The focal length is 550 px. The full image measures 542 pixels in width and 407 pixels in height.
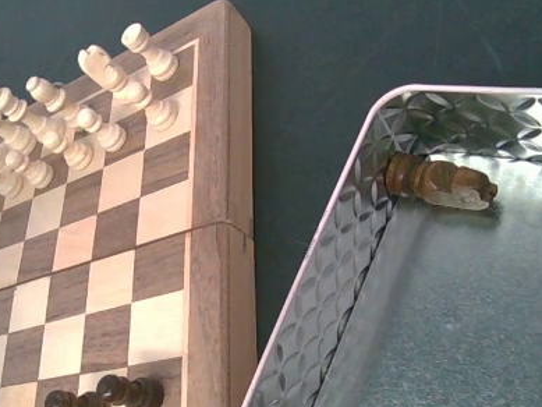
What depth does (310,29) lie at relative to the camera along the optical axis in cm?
30.2

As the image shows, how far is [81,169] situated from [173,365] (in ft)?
0.47

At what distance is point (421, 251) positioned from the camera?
215 mm

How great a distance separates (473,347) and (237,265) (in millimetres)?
99

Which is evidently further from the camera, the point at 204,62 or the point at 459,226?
the point at 204,62

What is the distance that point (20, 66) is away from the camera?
1.547 feet

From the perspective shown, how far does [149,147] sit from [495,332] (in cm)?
18.7

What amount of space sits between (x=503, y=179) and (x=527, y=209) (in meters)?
0.01

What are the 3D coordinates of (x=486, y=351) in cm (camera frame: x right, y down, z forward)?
(7.3, 5.0, 18.7)

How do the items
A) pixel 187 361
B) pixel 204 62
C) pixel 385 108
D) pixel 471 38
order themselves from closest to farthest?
pixel 385 108, pixel 187 361, pixel 471 38, pixel 204 62

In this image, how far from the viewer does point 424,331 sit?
201 mm

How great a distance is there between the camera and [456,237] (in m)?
0.21

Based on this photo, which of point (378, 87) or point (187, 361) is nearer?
point (187, 361)

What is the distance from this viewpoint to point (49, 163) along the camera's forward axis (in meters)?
0.33

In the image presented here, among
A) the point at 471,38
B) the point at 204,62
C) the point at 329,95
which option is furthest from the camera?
the point at 204,62

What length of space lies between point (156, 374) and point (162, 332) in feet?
0.06

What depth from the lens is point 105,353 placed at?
0.24 meters

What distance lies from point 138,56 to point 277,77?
0.298 ft

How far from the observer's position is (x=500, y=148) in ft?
0.68

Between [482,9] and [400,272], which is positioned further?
[482,9]

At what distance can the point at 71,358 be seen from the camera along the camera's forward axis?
25.0cm

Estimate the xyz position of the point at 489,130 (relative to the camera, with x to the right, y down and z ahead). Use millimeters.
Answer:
(75, -25, 199)

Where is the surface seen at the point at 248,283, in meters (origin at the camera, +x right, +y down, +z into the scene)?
(-0.010, 0.036, 0.241)
